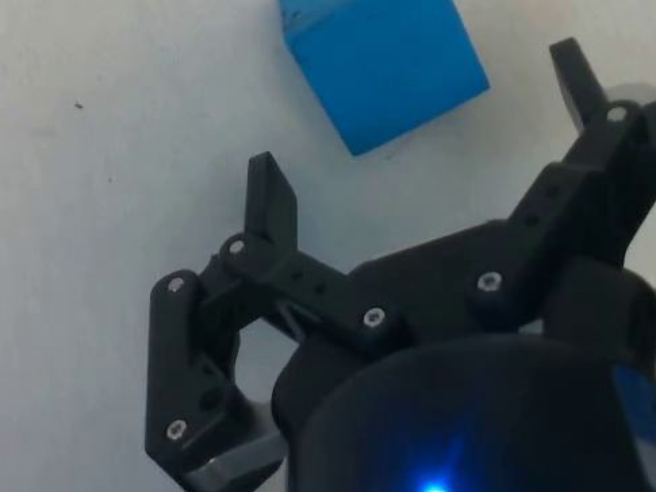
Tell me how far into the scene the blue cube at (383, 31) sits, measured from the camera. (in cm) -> Approximately 24.7 cm
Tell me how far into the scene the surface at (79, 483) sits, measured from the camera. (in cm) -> Approximately 42.8 cm
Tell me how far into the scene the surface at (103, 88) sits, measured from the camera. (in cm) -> Approximately 30.2 cm
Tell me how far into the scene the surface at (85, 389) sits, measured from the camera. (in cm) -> Approximately 39.0 cm
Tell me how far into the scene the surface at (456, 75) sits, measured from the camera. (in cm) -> Approximately 25.8 cm
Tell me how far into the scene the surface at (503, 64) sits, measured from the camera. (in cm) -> Approximately 31.2 cm
